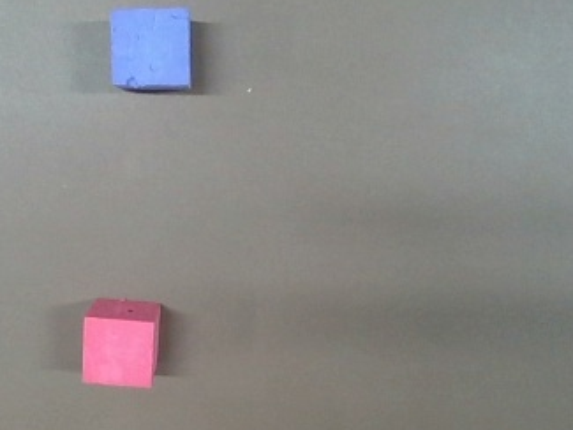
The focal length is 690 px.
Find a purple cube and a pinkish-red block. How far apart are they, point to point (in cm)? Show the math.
Purple cube: at (150, 36), depth ≈ 53.0 cm
Pinkish-red block: at (122, 326), depth ≈ 57.3 cm
Offset across the image ≈ 23.2 cm
Depth offset = 57.3 − 53.0 = 4.3 cm
Total distance = √(offset across the image² + depth offset²) = √(23.2² + 4.3²) = 23.6 cm
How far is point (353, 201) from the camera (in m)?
0.603
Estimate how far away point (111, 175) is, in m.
0.607
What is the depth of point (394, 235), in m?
0.607
